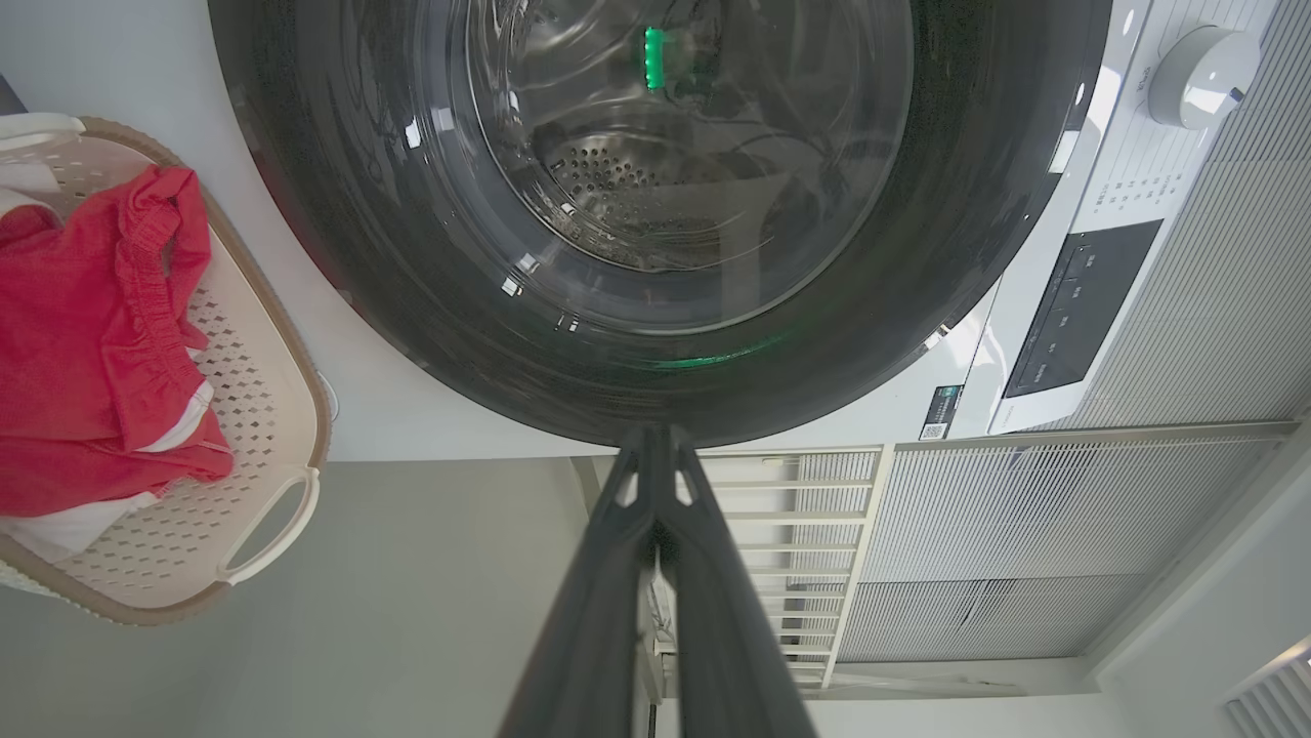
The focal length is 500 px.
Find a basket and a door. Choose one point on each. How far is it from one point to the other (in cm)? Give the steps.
Basket: pixel (268, 338), depth ≈ 40.3 cm
Door: pixel (410, 287), depth ≈ 35.7 cm
Gap in the image plane ≈ 14.6 cm
Depth gap = 40.3 − 35.7 = 4.6 cm
Straight-line distance = √(gap in the image plane² + depth gap²) = √(14.6² + 4.6²) = 15.3 cm
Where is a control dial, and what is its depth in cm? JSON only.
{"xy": [1198, 72], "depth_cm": 27.0}
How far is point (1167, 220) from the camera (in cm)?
31.4
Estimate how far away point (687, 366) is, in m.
0.423
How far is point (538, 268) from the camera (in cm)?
40.4
